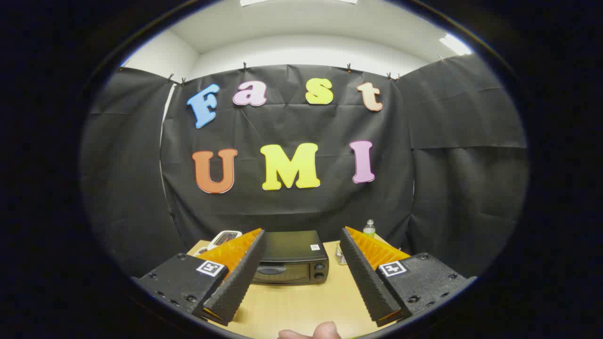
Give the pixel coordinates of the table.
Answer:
(301,306)

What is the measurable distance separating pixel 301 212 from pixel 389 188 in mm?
645

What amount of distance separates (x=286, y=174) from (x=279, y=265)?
0.60 meters

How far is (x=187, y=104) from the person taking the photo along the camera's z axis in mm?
774

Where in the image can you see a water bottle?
(369, 229)

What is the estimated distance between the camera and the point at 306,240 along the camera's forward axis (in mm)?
536

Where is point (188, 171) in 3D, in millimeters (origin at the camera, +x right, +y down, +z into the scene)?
(-754, -30, 787)

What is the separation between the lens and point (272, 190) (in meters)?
0.88

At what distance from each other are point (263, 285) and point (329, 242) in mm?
557

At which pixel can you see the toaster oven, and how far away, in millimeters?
[292, 259], 419 millimeters

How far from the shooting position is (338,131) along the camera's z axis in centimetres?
95.8

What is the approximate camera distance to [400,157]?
0.99 meters

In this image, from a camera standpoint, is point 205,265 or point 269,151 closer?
point 205,265

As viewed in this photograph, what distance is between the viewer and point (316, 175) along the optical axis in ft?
3.05

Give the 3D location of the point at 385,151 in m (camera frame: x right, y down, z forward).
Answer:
(0.570, -0.196, 0.992)

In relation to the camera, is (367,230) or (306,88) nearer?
(367,230)

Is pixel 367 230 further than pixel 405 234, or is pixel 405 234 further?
pixel 405 234

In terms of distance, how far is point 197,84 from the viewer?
0.78m

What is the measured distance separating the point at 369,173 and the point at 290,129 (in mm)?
601
